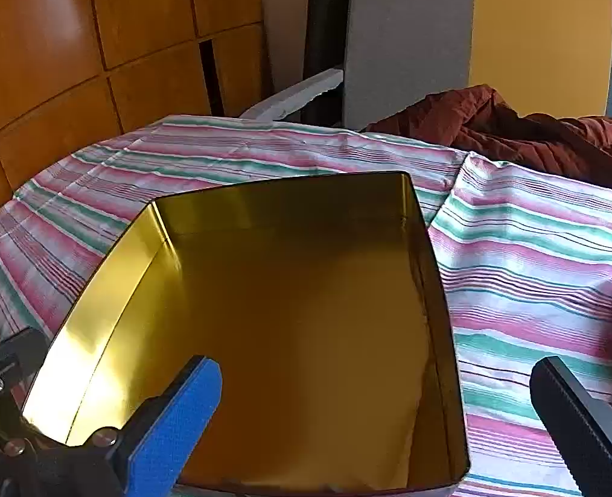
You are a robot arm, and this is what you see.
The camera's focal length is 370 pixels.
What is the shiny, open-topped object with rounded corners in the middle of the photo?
A metal tin or tray
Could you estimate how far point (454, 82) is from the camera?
approx. 33.0 in
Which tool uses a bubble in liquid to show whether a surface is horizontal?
A spirit level
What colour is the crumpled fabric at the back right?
Dark reddish brown
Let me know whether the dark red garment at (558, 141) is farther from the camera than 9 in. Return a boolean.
true
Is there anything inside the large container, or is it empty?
The container is empty.
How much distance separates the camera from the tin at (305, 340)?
approx. 10.1 in
